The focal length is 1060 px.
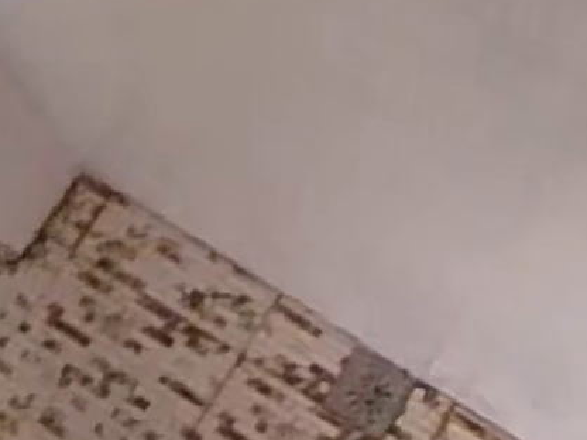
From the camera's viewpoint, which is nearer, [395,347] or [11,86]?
[11,86]

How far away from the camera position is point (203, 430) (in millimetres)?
1487

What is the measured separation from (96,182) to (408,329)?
0.508 metres

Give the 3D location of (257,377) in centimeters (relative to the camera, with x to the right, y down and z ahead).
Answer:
(-5.1, 22.4, 150.6)

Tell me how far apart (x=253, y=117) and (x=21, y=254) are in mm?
385

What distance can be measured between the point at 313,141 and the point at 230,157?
122mm

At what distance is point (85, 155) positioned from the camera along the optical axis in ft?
5.107

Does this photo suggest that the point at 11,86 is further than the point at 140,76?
No

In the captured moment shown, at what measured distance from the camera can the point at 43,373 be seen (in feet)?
4.933

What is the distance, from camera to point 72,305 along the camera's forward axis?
1530 mm

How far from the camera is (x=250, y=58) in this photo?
1471 millimetres

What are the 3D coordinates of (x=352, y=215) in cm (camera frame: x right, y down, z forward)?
(8.3, -0.7, 150.0)

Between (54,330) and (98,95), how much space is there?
0.341m

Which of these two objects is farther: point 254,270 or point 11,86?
point 254,270

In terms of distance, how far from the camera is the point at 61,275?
1538 millimetres

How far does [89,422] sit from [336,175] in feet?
1.605

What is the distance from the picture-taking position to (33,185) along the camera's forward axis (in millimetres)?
1529

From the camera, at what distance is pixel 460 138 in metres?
1.455

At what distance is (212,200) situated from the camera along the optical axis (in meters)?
1.538

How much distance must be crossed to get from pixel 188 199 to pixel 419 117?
358mm

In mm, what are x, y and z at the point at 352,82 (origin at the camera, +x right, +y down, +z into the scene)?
(81, -190, 1466)
